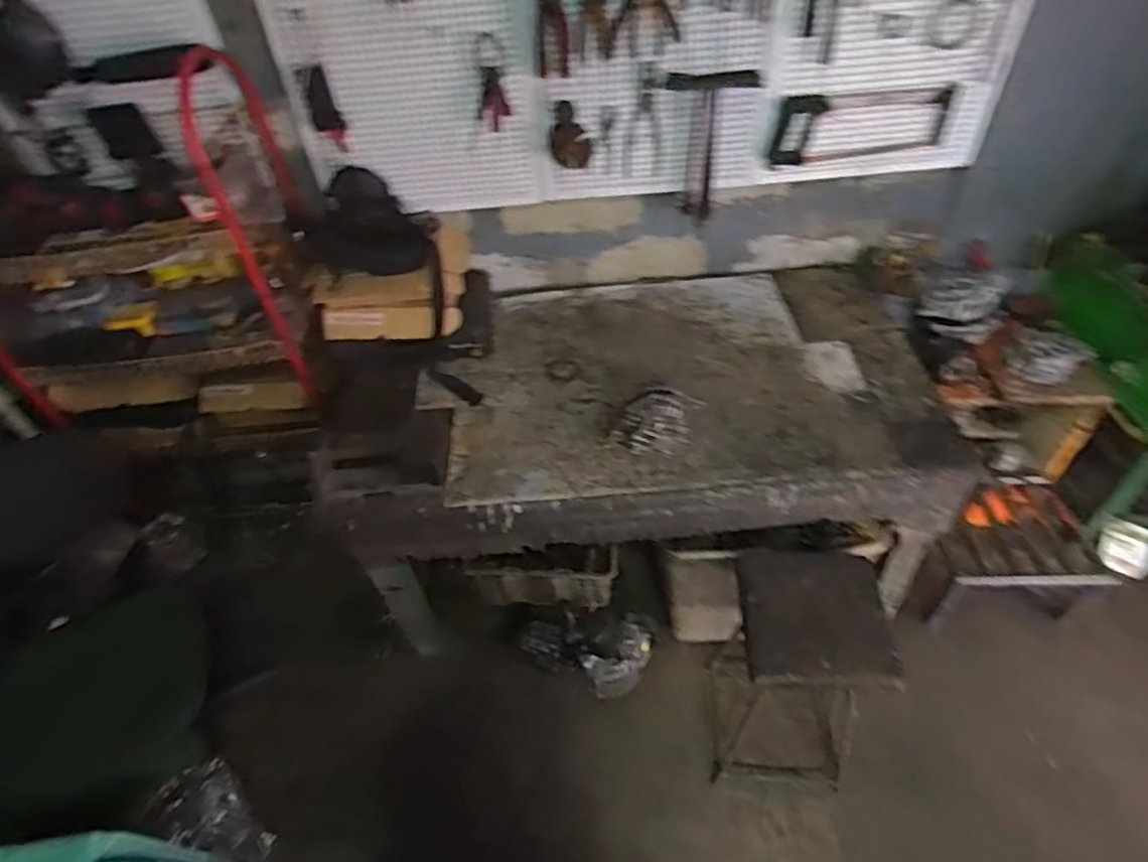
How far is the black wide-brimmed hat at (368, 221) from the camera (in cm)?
148.3
